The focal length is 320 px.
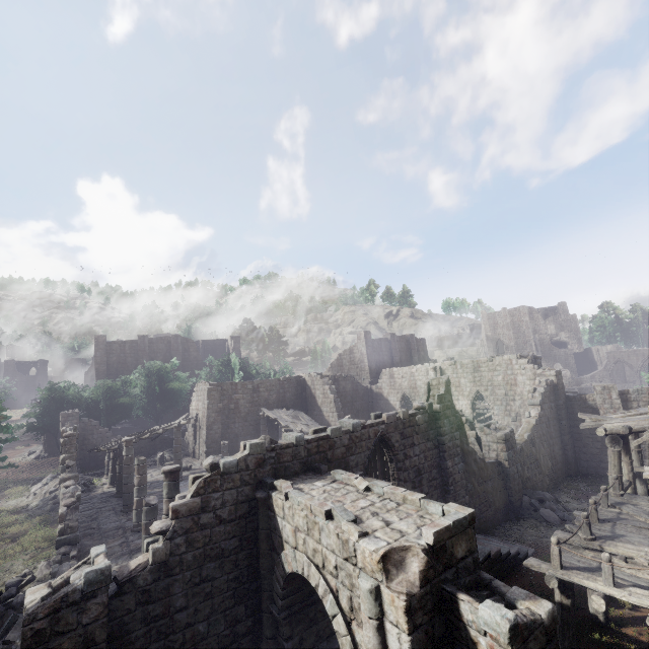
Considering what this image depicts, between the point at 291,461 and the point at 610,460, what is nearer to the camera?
the point at 291,461

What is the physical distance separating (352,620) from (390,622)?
3.90ft

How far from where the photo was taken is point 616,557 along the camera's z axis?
9.33 meters

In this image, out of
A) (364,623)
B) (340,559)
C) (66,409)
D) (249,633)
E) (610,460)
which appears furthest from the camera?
(66,409)

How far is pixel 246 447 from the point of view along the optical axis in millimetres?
9719

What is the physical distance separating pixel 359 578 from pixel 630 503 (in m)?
13.0

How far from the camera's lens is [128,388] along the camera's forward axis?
36344mm

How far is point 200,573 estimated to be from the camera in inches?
325

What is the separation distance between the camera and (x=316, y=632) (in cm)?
870

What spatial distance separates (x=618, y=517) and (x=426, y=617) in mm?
10771

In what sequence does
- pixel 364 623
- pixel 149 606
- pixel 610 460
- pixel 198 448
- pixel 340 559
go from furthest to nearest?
pixel 198 448 → pixel 610 460 → pixel 149 606 → pixel 340 559 → pixel 364 623

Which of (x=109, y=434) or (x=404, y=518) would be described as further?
(x=109, y=434)

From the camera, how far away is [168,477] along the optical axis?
424 inches

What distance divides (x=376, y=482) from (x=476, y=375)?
80.4 feet

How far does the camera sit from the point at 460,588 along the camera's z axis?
558 centimetres

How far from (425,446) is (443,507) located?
8418 mm

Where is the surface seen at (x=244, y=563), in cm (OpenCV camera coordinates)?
(-220, 659, 895)

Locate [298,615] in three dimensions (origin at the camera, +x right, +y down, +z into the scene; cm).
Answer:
(-68, 762, 852)

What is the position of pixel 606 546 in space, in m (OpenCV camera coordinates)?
(8.38, 6.58, 9.63)

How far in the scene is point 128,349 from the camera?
45.2 m

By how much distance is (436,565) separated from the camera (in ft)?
18.2

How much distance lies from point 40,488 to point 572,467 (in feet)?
130

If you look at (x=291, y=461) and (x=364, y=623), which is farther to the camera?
(x=291, y=461)
